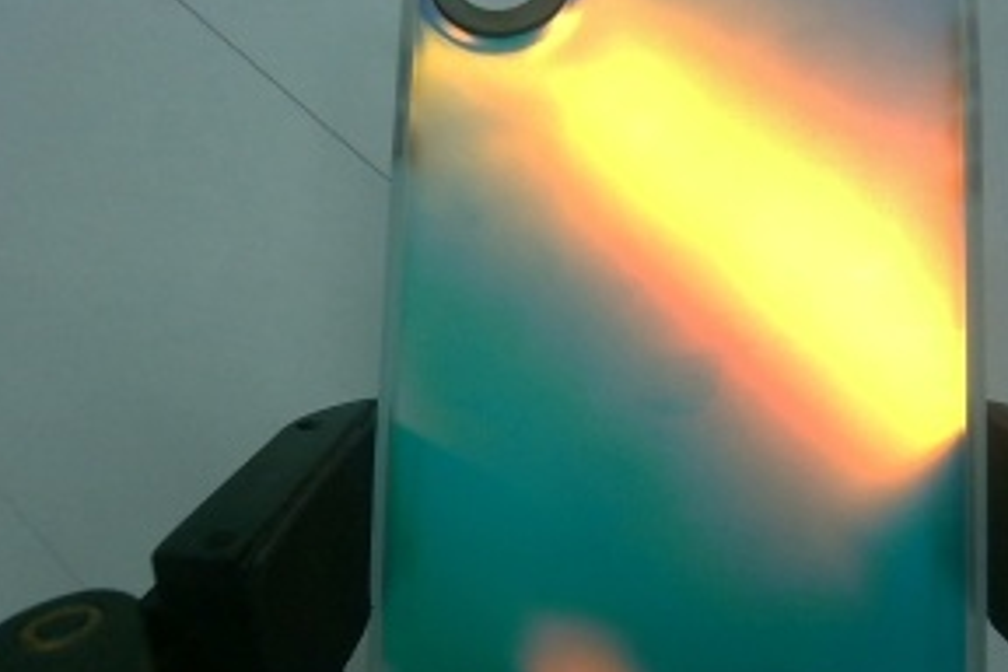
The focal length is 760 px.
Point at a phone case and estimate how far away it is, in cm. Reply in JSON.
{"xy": [684, 425], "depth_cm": 8.3}
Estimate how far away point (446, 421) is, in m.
0.085
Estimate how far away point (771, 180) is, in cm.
8.5
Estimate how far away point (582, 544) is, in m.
0.083
